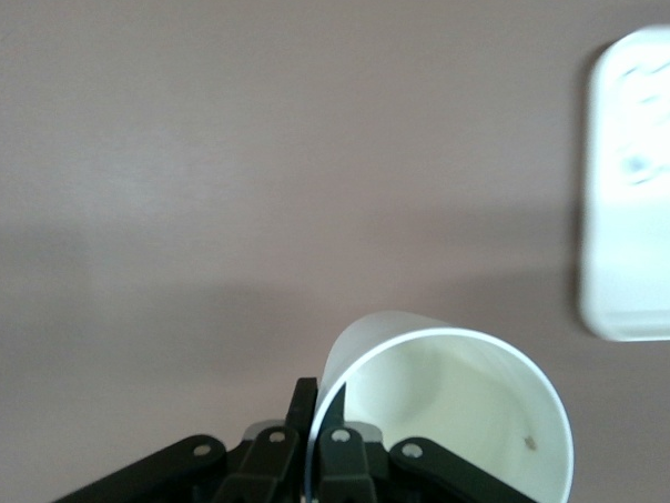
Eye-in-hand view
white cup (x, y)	(x=454, y=406)
